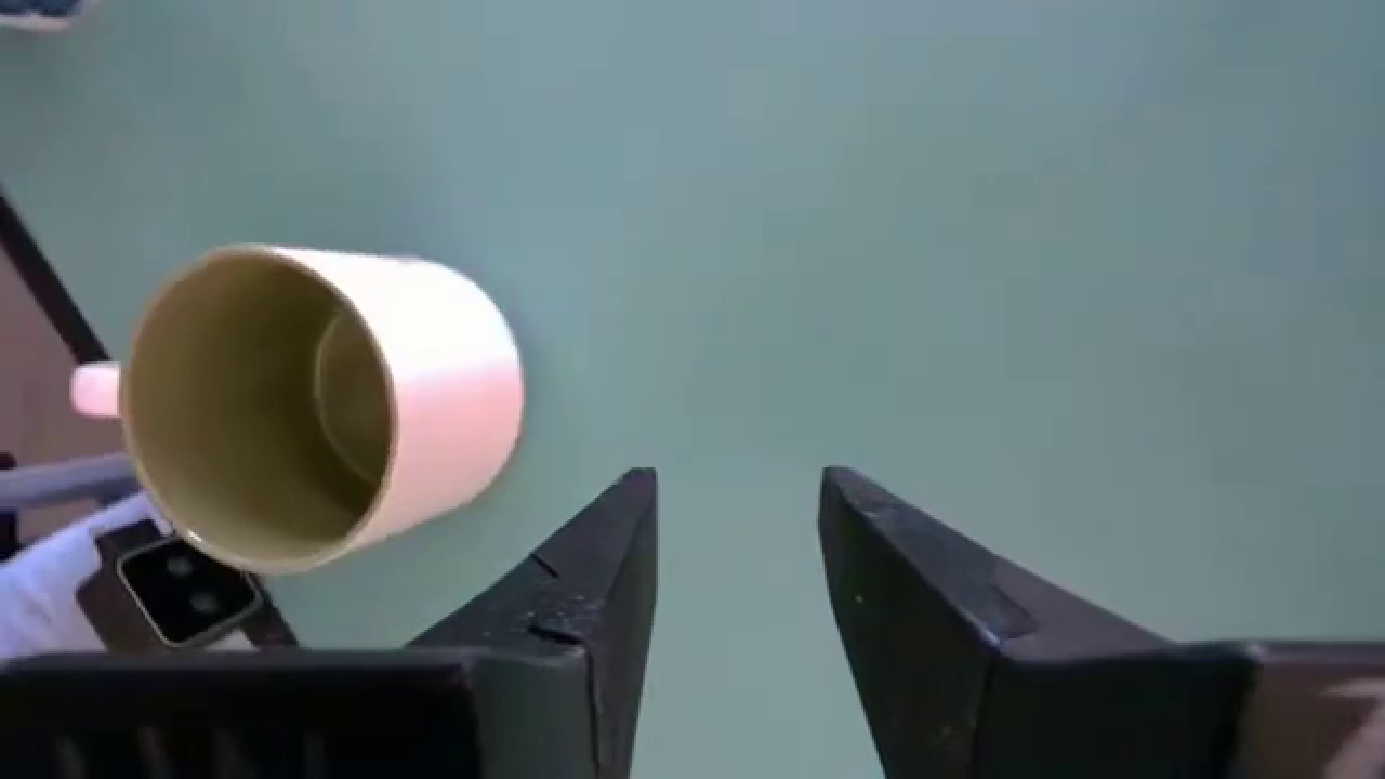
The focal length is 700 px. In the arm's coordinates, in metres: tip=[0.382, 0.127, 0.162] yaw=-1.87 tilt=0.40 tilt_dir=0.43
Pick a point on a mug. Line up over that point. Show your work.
Mug: at (325, 412)
Spot straight below the gripper: (839, 415)
Offset right in the picture ≈ -0.203 m
Offset up in the picture ≈ -0.002 m
Picture right, in the arm's axes = (cos(yaw), sin(yaw)) = (cos(-1.87), sin(-1.87)) = (-0.295, -0.956)
Picture up, in the arm's axes = (-sin(yaw), cos(yaw)) = (0.956, -0.295)
Move = offset right × picture right + offset up × picture up = -0.203 × (-0.295, -0.956) + (-0.002) × (0.956, -0.295) = (0.058, 0.195) m
New position = tip + move = (0.382, 0.127) + (0.058, 0.195) = (0.440, 0.322) m
Length of the move = √(0.058² + 0.195²) = 0.203 m
Lined up before moving (within 0.02 m)? 0.203 ≥ 0.02, so no
